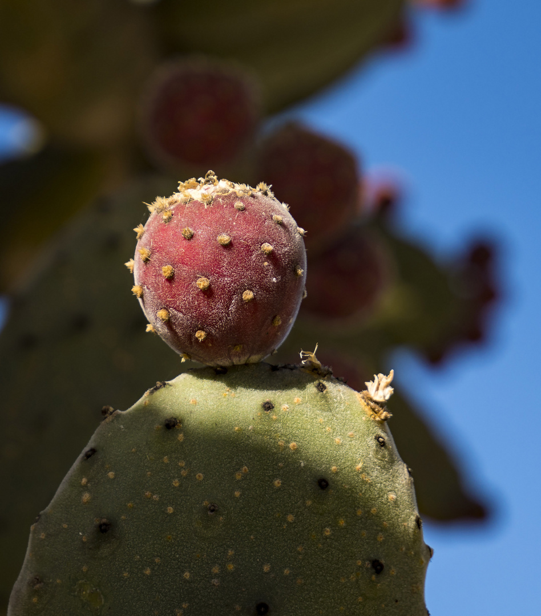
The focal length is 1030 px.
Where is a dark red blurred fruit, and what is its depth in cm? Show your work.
Pixel: (311, 180)
Endpoints: (281, 128), (340, 231)
Size in pixels = √((340 - 281)² + (231 - 128)²) = 119 px
Physical size ≈ 5.3 cm
Depth = focal length × physical size / size in pixels = 1030 × 5.3 / 119 = 45.9 cm
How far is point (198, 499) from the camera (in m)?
0.264
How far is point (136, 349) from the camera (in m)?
0.403
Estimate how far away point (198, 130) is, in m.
0.466
